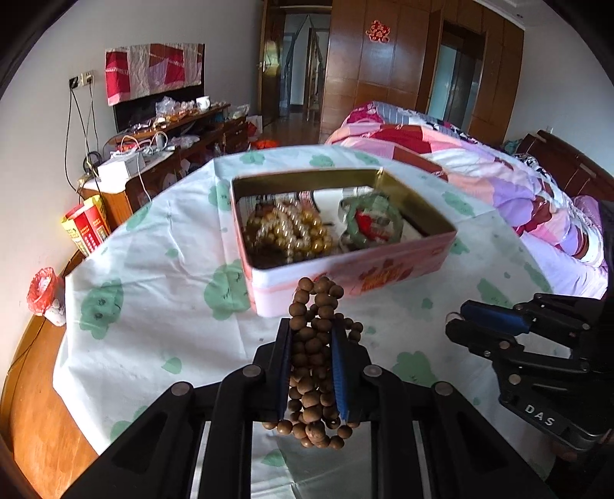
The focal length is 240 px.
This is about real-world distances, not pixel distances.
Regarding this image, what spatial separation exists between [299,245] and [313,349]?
3.94 inches

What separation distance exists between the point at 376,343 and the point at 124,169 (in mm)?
1093

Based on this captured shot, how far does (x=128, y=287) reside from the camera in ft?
0.506

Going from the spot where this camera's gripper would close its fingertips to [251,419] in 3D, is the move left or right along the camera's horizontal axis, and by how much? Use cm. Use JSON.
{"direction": "left", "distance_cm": 1.9}

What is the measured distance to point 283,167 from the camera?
1.149 feet

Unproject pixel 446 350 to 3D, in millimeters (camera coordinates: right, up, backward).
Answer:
(108, -67, -155)

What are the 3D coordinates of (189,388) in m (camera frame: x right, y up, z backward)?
(-0.041, -0.043, -0.066)

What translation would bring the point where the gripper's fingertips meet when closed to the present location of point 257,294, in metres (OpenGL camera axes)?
(-0.034, 0.015, -0.021)

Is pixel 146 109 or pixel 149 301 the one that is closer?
pixel 149 301

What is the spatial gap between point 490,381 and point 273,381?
0.175 metres

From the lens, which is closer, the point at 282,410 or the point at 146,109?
the point at 282,410

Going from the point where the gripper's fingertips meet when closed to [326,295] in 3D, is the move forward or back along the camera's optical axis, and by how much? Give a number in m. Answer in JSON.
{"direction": "back", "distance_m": 0.020}

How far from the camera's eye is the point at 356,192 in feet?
0.993

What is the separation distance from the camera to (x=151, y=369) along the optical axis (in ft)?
0.375

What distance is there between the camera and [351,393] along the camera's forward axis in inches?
2.74

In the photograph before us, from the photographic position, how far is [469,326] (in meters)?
0.127

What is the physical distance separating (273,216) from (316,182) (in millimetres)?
96

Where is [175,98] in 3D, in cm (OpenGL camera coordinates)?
(-91.2, 112.8, -111.0)

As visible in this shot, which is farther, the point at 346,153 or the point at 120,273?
the point at 346,153

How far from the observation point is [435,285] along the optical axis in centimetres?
20.3

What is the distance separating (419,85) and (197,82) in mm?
2485

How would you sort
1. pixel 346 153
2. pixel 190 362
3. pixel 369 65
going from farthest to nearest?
pixel 369 65, pixel 346 153, pixel 190 362

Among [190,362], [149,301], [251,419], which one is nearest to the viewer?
[251,419]

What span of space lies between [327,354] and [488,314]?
0.402 feet

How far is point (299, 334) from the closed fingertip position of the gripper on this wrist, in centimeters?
2.5

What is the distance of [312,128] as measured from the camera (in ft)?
10.158

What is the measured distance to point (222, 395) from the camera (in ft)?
0.205
